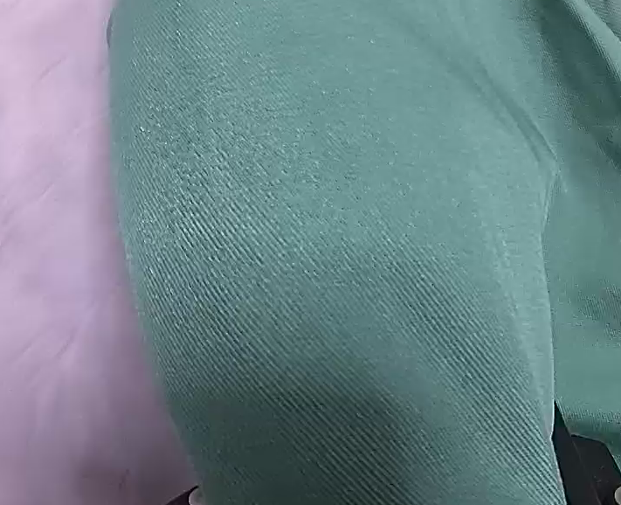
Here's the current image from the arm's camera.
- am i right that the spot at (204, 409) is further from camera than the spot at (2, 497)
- No
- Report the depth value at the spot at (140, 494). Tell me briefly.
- The spot at (140, 494) sits about 13.0 cm away.
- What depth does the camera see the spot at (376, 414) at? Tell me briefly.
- About 6.8 cm.
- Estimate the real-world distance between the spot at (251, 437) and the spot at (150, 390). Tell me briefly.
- About 8.1 cm apart.
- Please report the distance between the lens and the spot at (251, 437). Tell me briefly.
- Its depth is about 6.9 cm.
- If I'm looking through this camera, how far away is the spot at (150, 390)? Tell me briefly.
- I'd estimate 14.1 cm.
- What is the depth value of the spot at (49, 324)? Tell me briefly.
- That's 13.3 cm.
